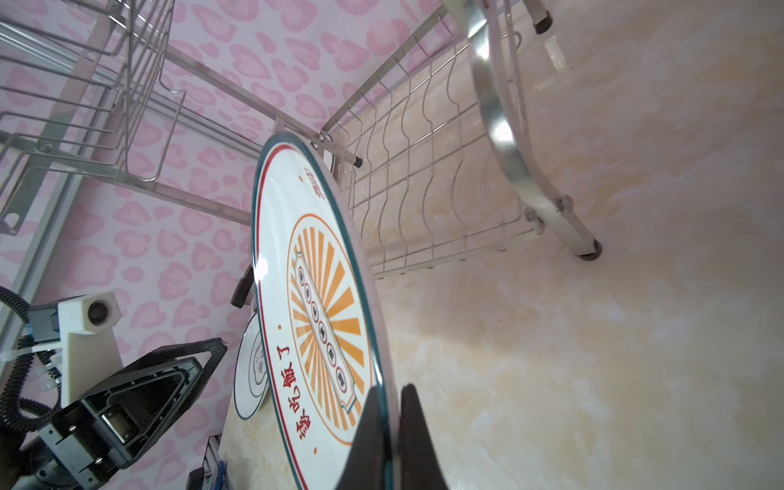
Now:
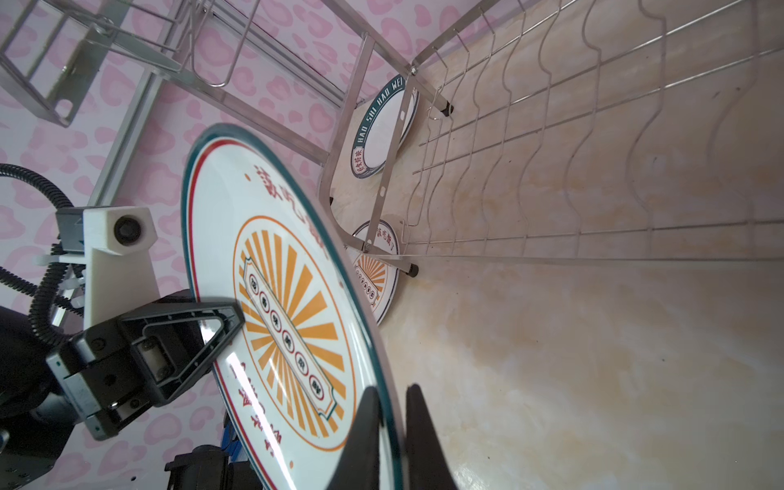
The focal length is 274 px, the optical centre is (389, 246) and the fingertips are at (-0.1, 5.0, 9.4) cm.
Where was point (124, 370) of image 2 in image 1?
[88, 442]
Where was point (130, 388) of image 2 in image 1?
[94, 458]
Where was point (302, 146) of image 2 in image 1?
[232, 214]
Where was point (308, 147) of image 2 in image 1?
[237, 213]
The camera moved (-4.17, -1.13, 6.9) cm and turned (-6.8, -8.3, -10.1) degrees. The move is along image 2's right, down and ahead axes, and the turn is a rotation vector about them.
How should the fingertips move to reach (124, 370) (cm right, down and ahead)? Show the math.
Match in image 1: (88, 442)
Lens distortion: small, but non-square pixels can throw off triangulation
Estimated depth ~ 18.7 cm
Right of the camera ~ -18.2 cm
Down from the camera ~ 7.9 cm
Offset = (right, down, depth) - fingertips = (-18.2, 7.9, 18.7) - (-0.1, 5.0, 9.4) = (-18.1, 2.9, 9.3) cm
Between the fingers? no
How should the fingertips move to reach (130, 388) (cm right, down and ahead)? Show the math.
Match in image 1: (94, 458)
Lens distortion: small, but non-square pixels can throw off triangulation
Estimated depth ~ 18.7 cm
Right of the camera ~ -17.8 cm
Down from the camera ~ 9.1 cm
Offset = (right, down, depth) - fingertips = (-17.8, 9.1, 18.7) - (-0.1, 5.0, 9.4) = (-17.7, 4.1, 9.3) cm
Between the fingers? no
